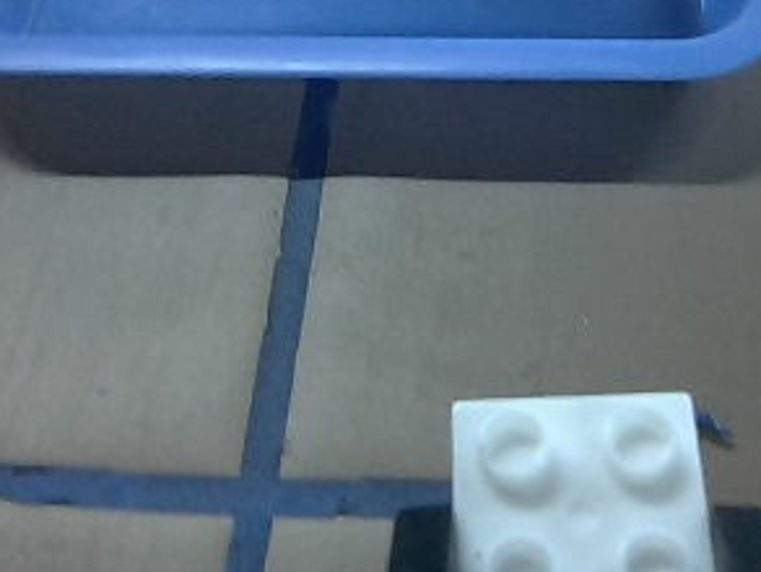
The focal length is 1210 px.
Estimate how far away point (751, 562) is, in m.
0.140
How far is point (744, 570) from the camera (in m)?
0.139
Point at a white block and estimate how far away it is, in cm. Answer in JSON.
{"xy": [583, 549], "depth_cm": 14.7}
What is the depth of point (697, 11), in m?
0.387
